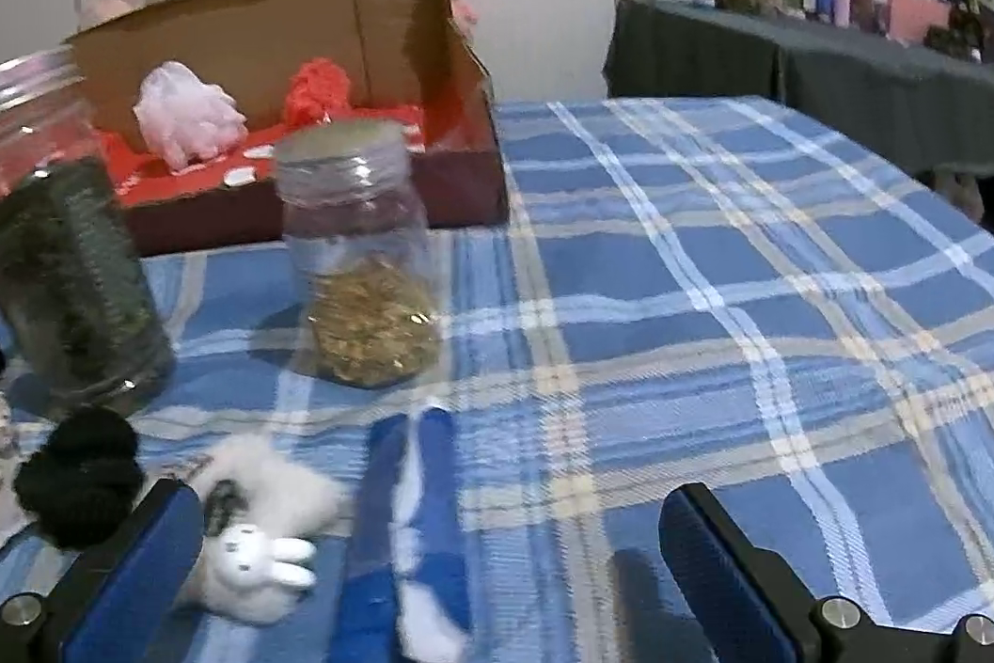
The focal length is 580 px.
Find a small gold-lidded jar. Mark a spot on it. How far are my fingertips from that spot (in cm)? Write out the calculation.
Where the fingertips would meet: pixel (432, 484), depth ≈ 12.9 cm
Small gold-lidded jar: pixel (351, 206), depth ≈ 15.9 cm
Ahead = object depth - fingertip depth = 15.9 - 12.9 = 3.0 cm
Right of the fingertips ≈ -2.2 cm
Down from the fingertips ≈ -6.9 cm
Distance = √(ahead² + right² + down²) = √(3.0² + (-2.2)² + (-6.9)²) = 7.8 cm
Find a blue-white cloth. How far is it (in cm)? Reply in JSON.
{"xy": [722, 295], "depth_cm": 20.2}
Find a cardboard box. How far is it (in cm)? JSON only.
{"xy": [377, 15], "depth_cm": 43.7}
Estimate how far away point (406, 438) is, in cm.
15.1
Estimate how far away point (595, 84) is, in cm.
126.8
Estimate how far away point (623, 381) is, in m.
0.162
